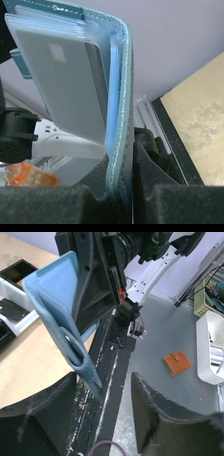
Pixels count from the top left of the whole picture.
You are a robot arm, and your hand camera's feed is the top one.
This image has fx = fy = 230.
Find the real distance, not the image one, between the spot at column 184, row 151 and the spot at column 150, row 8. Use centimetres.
The vector from the spot at column 184, row 151 to the spot at column 150, row 8 has a length of 38.3 centimetres.
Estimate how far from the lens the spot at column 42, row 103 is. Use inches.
The camera is separated from the spot at column 42, row 103 by 28.6 inches.
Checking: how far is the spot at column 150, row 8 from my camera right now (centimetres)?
From the viewpoint of this photo, the spot at column 150, row 8 is 59.6 centimetres away.
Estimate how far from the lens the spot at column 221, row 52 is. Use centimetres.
In camera coordinates, the spot at column 221, row 52 has a depth of 66.2 centimetres.
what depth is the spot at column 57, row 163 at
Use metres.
Seen from the camera, the spot at column 57, row 163 lies at a depth of 0.906 metres.
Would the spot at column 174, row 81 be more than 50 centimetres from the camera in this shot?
yes
